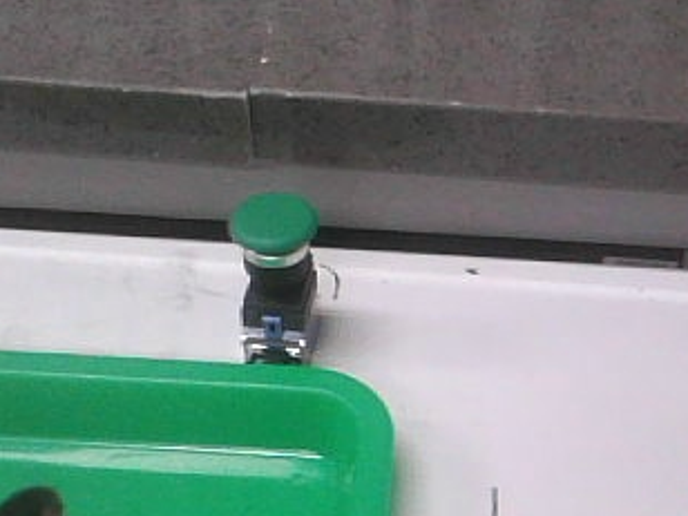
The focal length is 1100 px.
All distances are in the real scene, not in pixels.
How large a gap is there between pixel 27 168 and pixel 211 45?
0.373ft

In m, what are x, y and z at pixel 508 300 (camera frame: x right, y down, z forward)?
(0.082, 0.021, 0.542)

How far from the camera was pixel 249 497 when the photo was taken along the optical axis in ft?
1.48

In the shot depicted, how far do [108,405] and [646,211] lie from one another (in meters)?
0.28

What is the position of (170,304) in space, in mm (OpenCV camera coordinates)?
(-84, 23, 545)

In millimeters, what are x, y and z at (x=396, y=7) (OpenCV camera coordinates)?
(28, -131, 577)

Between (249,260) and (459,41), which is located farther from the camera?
(459,41)

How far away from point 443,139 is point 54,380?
203 mm

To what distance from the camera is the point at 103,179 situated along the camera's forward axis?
57.1 centimetres

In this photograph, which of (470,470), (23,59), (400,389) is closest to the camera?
(470,470)

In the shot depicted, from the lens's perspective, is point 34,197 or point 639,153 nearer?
point 639,153

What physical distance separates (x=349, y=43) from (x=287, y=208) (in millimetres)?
114

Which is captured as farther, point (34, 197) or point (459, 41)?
point (34, 197)

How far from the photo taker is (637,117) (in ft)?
1.63

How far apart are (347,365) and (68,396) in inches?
4.87

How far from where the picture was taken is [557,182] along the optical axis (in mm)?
542

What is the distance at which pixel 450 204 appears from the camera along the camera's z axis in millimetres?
557

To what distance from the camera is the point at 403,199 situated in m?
0.56

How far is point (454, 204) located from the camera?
0.56m

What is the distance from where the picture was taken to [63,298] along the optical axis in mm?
551

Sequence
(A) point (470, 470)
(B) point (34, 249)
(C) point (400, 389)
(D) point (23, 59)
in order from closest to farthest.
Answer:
1. (A) point (470, 470)
2. (C) point (400, 389)
3. (D) point (23, 59)
4. (B) point (34, 249)

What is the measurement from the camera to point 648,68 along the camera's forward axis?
530mm

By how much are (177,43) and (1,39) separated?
0.09m
